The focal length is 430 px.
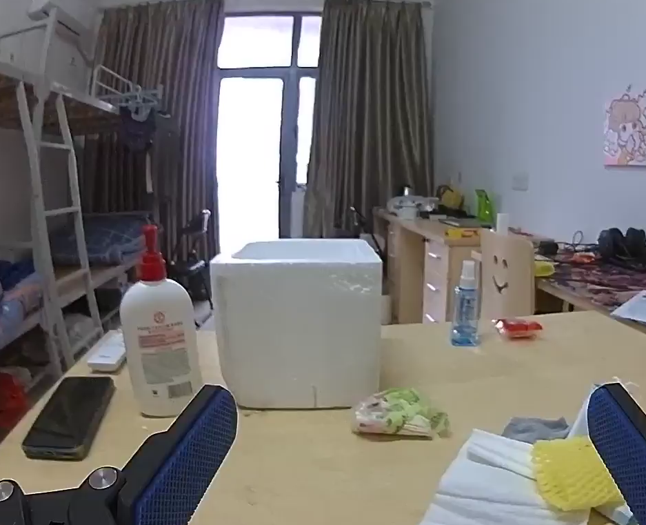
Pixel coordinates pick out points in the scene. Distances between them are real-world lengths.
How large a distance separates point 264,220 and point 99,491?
3.954 metres

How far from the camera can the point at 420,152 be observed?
12.211ft

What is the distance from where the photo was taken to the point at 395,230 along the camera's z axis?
2.743 meters

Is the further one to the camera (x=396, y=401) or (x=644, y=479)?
(x=396, y=401)

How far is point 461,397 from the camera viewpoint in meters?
0.475

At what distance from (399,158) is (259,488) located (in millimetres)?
3667

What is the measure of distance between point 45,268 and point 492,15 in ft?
9.805

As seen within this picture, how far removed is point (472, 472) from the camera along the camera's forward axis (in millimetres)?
296

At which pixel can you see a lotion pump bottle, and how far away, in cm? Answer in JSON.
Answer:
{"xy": [160, 333], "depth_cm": 39.6}

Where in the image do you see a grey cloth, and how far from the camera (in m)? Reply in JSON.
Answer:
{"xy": [535, 429], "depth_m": 0.371}

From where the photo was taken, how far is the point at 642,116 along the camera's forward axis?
3.875 ft

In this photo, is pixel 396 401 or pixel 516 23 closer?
pixel 396 401

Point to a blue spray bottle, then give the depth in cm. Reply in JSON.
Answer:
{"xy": [467, 306], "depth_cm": 61.2}

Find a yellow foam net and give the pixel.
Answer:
(572, 473)

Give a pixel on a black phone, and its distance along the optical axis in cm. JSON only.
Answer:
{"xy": [68, 419], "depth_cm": 35.9}

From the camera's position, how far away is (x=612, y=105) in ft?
4.404

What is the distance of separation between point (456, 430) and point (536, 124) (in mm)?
2040

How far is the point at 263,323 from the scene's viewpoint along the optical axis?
421 mm

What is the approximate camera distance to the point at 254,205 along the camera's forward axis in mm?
3928

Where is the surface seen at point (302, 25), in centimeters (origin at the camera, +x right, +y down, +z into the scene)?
(-29.1, -223.9, 361.0)

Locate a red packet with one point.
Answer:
(518,326)

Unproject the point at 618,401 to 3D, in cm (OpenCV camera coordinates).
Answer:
(7.0, 3.5, 8.0)

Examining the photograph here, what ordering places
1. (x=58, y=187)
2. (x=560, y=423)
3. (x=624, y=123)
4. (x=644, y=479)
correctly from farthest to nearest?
(x=58, y=187)
(x=624, y=123)
(x=560, y=423)
(x=644, y=479)
